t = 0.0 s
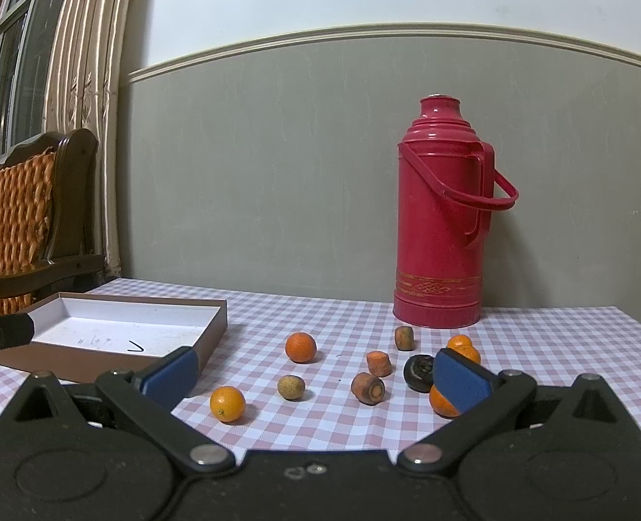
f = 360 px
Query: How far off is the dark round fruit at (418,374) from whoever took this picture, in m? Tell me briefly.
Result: Close to 0.361 m.
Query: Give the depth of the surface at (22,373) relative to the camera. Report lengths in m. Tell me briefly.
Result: Estimated at 0.329 m.
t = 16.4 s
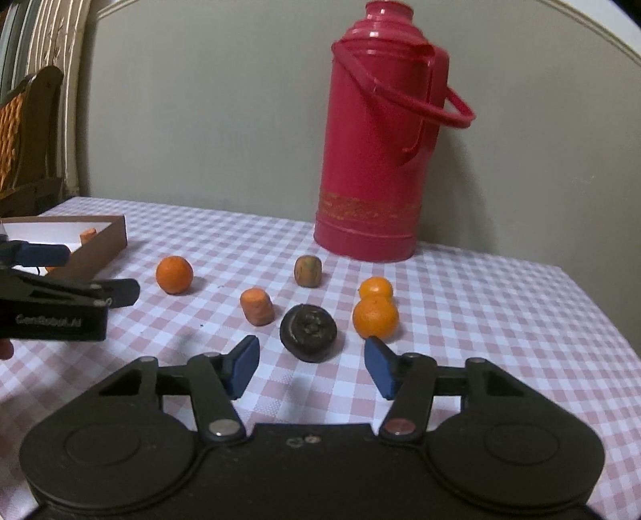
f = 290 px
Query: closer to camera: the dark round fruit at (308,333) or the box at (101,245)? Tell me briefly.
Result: the dark round fruit
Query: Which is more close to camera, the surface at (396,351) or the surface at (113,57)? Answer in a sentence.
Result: The surface at (396,351) is closer.
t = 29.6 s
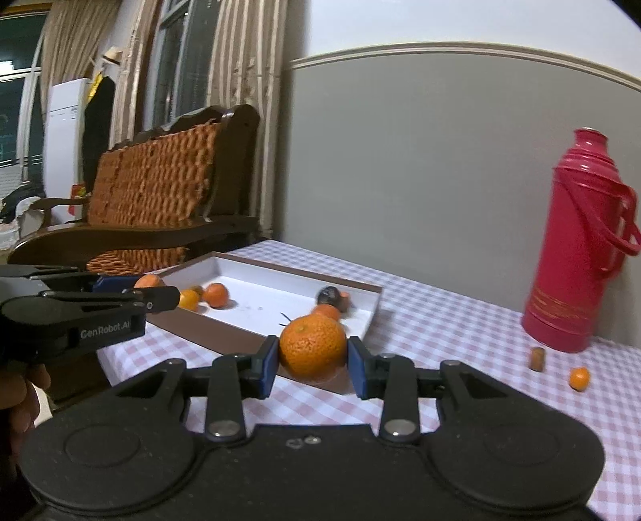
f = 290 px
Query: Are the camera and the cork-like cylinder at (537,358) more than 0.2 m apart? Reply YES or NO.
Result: YES
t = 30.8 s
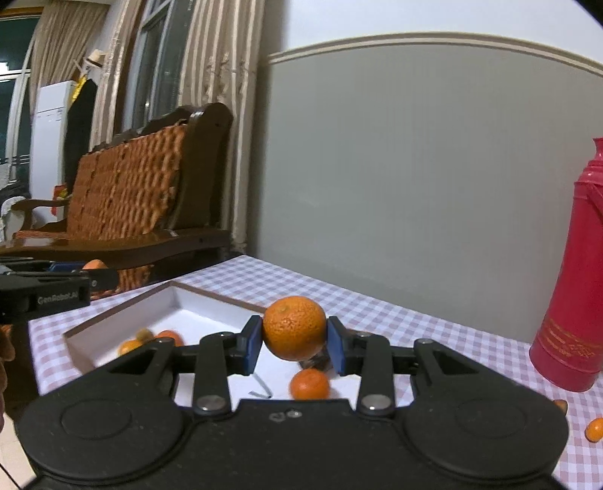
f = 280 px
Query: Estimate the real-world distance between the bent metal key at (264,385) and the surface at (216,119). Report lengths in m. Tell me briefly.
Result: Roughly 0.627 m.
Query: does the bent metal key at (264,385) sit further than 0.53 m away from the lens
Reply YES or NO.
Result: NO
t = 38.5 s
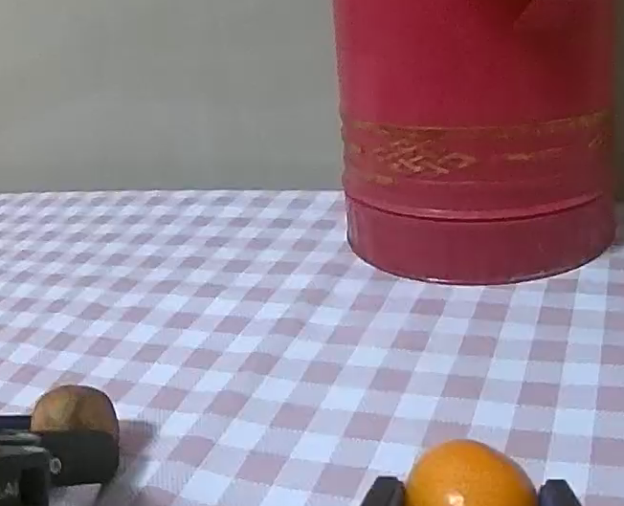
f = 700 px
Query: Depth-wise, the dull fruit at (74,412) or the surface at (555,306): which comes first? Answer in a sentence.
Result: I'd say the dull fruit at (74,412).
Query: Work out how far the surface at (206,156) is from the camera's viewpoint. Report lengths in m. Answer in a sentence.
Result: I'd say 0.575 m.
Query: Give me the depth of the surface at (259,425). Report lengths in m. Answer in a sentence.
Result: It's 0.268 m away.
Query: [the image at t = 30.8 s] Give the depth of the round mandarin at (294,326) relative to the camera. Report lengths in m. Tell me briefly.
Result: Roughly 0.127 m.
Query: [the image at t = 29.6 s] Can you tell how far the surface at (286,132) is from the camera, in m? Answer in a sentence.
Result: It's roughly 0.828 m from the lens.
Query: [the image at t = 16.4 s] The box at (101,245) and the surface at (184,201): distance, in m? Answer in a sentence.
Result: I'd say 0.326 m.
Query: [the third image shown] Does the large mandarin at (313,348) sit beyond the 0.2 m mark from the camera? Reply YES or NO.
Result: NO
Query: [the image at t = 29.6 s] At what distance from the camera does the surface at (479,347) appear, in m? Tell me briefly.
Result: Somewhere near 0.383 m.
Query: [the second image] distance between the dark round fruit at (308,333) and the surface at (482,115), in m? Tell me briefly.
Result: Around 0.461 m, point to point.
